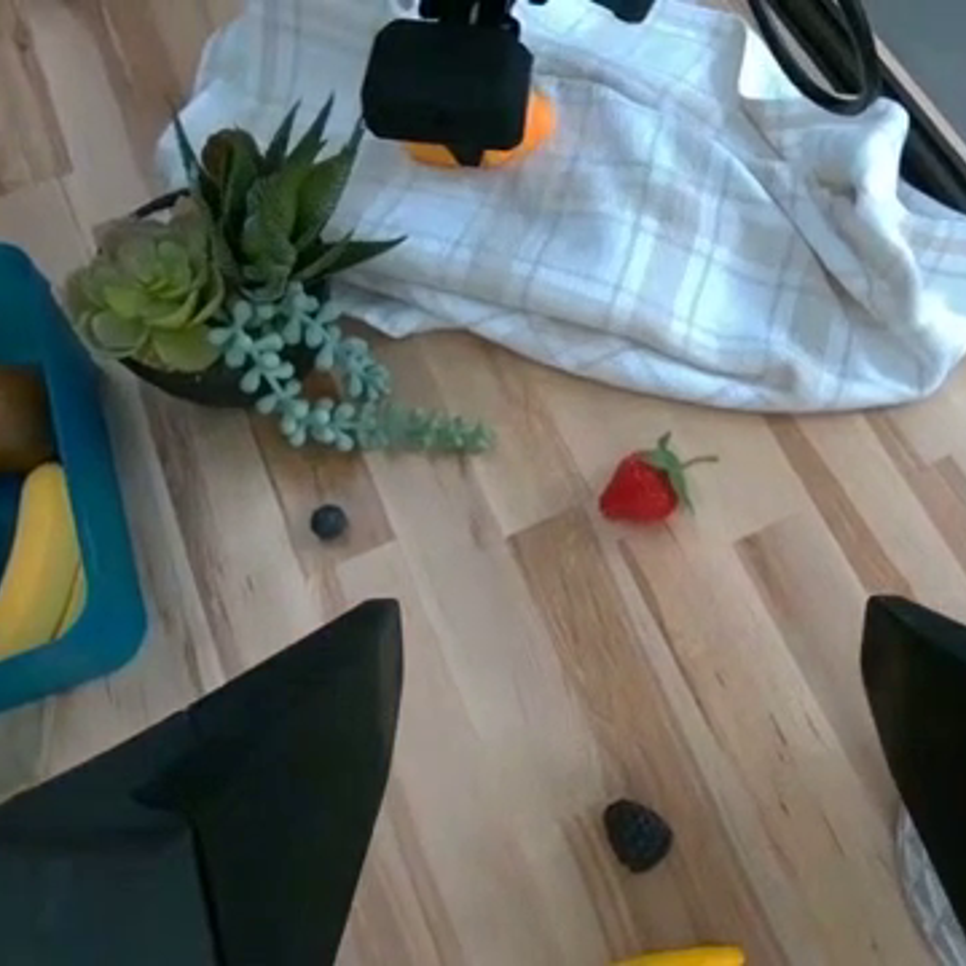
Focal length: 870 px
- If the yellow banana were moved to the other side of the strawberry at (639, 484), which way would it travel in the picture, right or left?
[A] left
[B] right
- B
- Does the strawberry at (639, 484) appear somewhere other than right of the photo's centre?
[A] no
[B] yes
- A
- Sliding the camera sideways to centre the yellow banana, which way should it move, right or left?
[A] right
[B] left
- B
